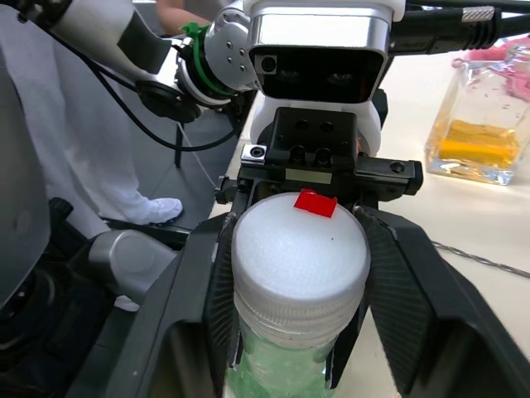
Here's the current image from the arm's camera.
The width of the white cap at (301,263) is 35 mm.
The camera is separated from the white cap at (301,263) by 81 mm.
